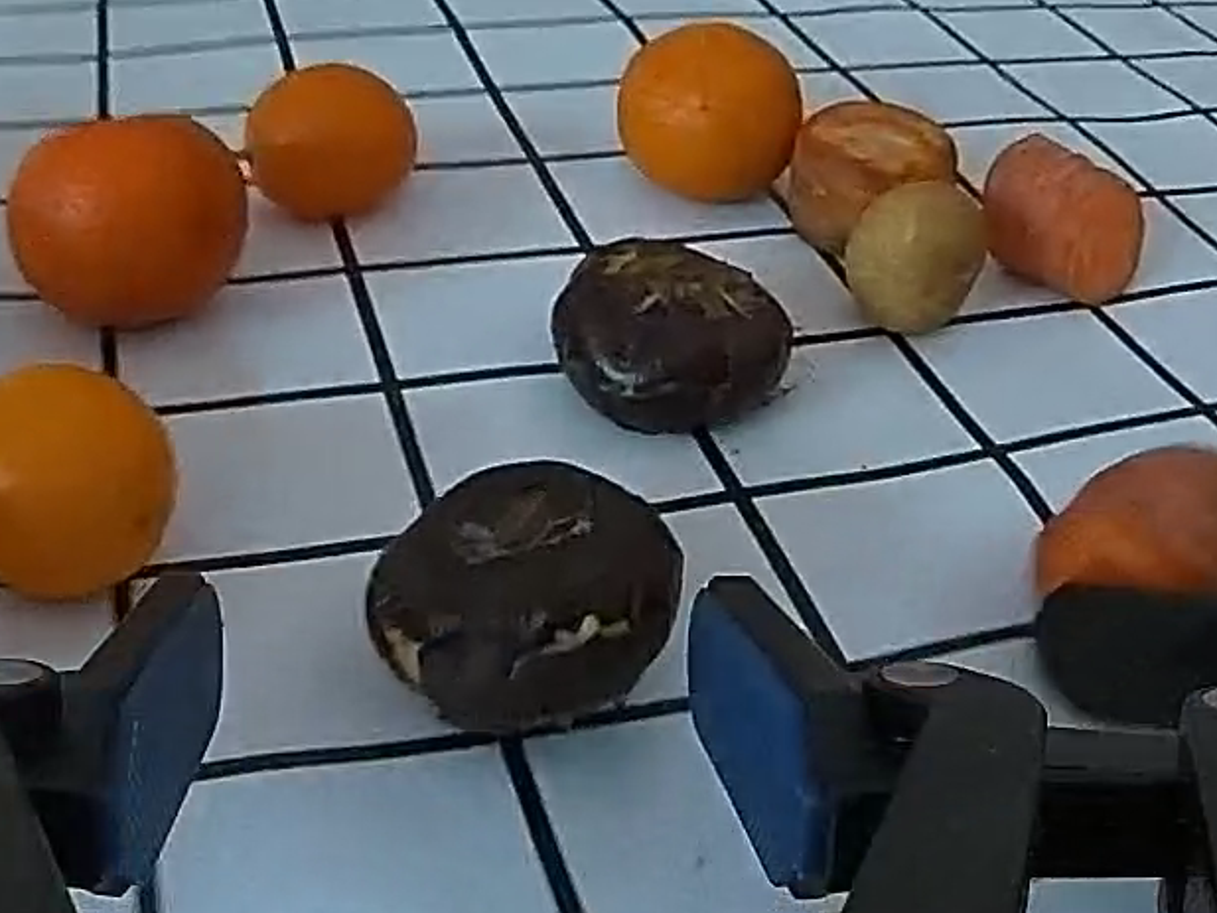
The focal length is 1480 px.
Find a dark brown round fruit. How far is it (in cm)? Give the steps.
Pixel: (531, 586)
Edges: (427, 699), (632, 494)
Span in pixels = √((632 − 427)² + (699 − 494)²) = 290 px
Real span ≈ 3.7 cm
Depth = focal length × real span ÷ span in pixels = 1480 × 3.7 ÷ 290 = 18.9 cm
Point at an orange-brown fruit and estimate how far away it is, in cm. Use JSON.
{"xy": [1166, 515], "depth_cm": 18.0}
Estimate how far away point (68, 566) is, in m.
0.19
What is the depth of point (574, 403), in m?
0.25
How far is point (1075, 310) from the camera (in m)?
0.28
